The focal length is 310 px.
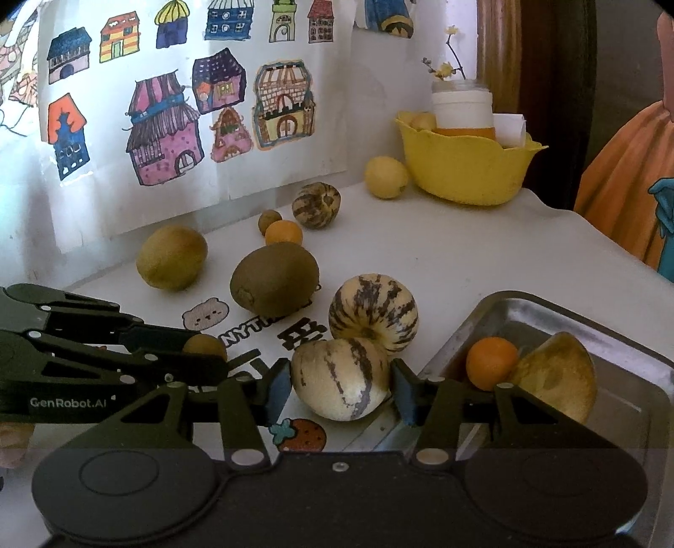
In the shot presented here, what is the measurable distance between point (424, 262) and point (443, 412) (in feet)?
0.730

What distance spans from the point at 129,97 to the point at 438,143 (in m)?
0.329

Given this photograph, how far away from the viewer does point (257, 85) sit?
0.922 ft

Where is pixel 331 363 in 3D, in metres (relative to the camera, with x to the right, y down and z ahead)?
(-0.003, 0.030, 0.128)

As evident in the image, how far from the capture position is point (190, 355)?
0.152 m

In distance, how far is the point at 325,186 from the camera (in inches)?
12.62

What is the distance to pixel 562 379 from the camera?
0.379 ft

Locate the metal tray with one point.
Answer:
(632, 375)

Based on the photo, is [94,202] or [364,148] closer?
[94,202]

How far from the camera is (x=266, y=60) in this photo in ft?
0.887

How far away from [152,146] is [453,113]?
1.125ft

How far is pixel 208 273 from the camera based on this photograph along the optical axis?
10.80 inches

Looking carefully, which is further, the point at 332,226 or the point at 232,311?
the point at 332,226

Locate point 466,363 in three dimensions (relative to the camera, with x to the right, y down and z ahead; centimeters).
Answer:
(7.6, 4.3, 17.5)

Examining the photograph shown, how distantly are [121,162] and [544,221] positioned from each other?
50.5 cm

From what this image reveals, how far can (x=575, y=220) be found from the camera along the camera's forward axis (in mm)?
364

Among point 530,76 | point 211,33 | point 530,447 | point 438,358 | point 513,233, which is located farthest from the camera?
point 530,76

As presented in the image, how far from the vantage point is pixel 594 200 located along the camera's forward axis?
487mm

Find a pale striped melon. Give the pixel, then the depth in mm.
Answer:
[339, 378], 125 mm
